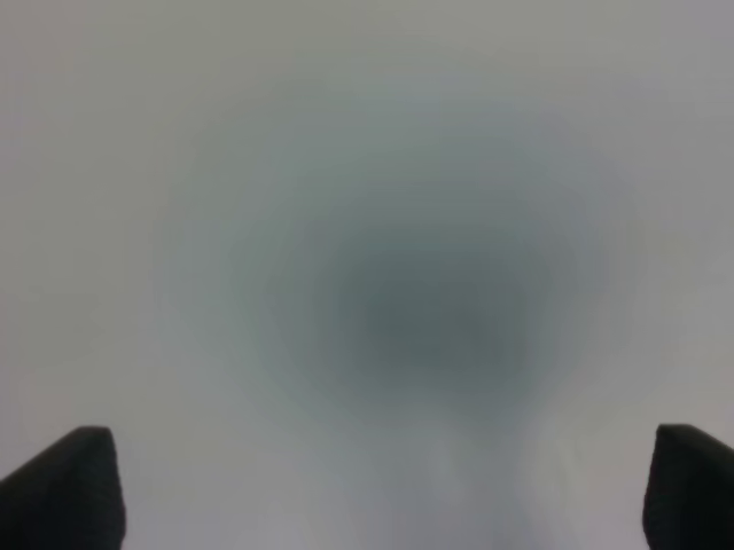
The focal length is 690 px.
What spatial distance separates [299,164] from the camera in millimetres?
428

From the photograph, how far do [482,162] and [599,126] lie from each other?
68 mm

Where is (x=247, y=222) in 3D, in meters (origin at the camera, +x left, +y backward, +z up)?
(0.078, -0.429, 0.035)

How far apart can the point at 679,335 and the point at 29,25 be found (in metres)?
0.446

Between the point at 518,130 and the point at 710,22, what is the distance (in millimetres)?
121

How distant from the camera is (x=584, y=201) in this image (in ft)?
1.308

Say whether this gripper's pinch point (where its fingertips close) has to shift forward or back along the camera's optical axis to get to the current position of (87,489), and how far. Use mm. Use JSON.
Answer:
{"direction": "back", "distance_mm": 18}

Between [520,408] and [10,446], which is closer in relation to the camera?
[520,408]

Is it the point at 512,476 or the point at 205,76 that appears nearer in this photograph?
the point at 512,476

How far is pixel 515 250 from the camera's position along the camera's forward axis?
40.2 centimetres

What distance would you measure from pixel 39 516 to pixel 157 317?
1.147 feet

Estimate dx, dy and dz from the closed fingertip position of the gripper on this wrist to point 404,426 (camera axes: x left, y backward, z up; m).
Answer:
(-0.014, -0.278, -0.055)

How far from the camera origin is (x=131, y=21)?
1.479 feet

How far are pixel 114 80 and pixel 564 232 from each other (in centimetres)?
29.8

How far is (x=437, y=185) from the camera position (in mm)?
413

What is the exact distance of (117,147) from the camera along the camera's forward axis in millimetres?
446

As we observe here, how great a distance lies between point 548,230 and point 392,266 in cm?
9.2

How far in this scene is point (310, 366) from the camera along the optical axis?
1.357 ft

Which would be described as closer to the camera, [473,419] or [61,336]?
[473,419]

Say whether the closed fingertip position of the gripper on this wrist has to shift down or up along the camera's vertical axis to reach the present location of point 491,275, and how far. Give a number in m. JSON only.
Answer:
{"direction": "up", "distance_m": 0.032}

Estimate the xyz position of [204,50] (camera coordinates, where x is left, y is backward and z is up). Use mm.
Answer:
(107, -443, 145)

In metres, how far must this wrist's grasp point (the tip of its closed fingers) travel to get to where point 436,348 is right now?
0.282

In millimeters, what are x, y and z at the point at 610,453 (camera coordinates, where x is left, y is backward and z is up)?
(-129, -382, -95)

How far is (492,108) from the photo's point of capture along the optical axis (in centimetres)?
41.1

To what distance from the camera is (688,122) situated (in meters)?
0.394
